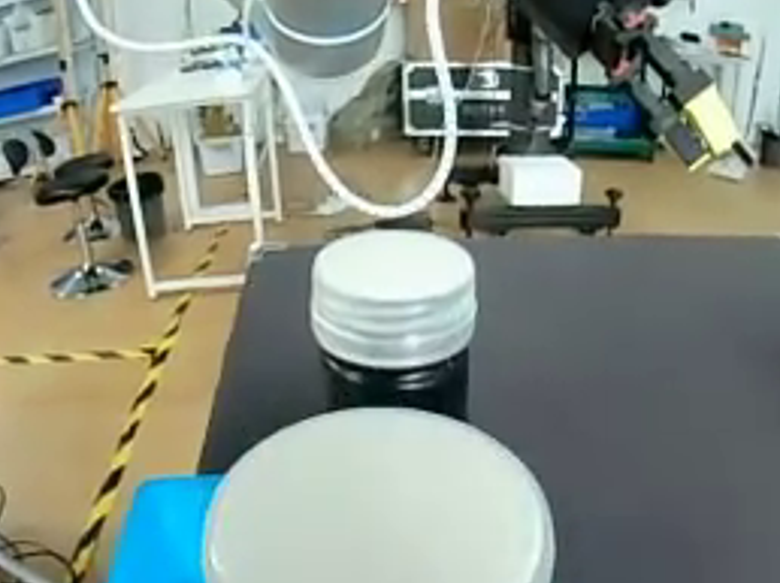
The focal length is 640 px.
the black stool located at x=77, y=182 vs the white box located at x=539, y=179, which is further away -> the white box
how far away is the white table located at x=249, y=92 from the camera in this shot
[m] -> 1.889 m
